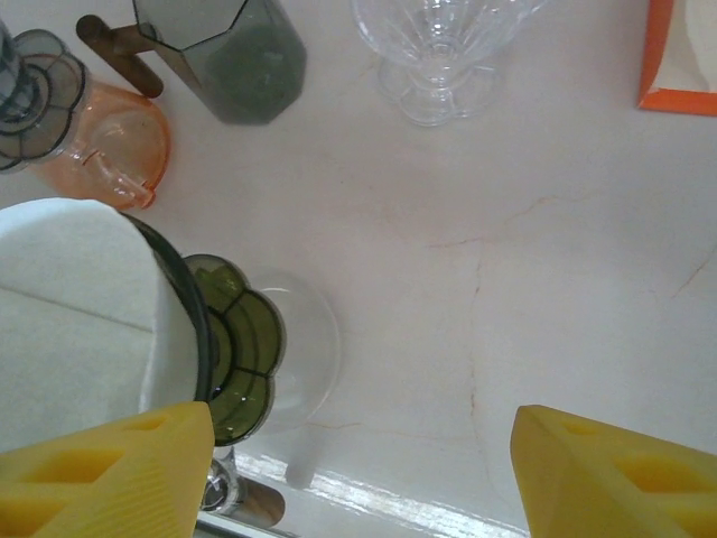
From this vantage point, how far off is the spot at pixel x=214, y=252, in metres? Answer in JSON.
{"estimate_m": 0.341}
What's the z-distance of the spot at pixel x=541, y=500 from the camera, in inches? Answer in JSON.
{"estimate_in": 3.2}
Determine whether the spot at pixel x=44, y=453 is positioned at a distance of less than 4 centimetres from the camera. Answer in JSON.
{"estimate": false}
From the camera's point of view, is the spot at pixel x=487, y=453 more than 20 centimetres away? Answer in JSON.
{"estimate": true}
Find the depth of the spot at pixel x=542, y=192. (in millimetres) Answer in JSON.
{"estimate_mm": 304}
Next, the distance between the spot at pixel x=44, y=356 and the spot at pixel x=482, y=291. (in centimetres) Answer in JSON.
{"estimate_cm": 25.0}
